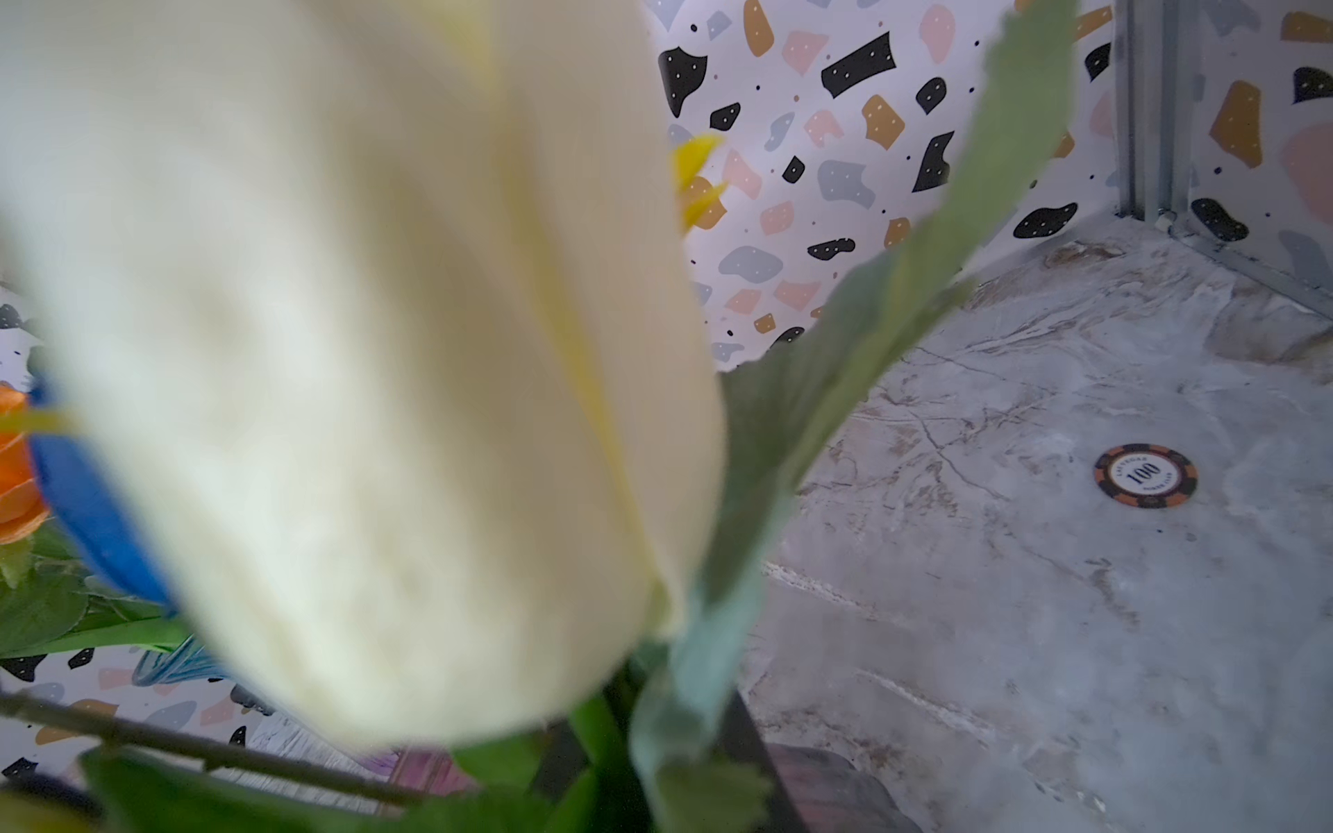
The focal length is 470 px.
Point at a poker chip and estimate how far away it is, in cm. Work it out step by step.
Position in the image: (1145, 475)
Opposite edges: (1142, 508), (1149, 444)
Apparent size = sqrt((1149 - 1142)^2 + (508 - 444)^2) = 64 px
True size ≈ 3.8 cm
Depth = focal length * true size / apparent size = 470 * 3.8 / 64 = 27.9 cm
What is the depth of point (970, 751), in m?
0.23
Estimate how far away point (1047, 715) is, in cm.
22.2
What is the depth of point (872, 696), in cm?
26.6
